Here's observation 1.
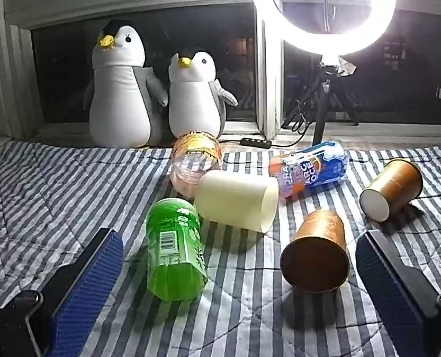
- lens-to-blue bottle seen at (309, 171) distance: 49 cm
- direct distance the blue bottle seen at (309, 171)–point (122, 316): 34 cm
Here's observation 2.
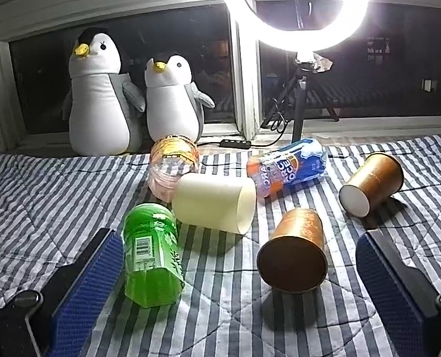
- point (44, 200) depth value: 55 cm
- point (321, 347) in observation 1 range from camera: 27 cm
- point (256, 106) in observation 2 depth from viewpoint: 74 cm
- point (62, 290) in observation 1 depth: 8 cm
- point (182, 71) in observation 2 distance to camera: 65 cm
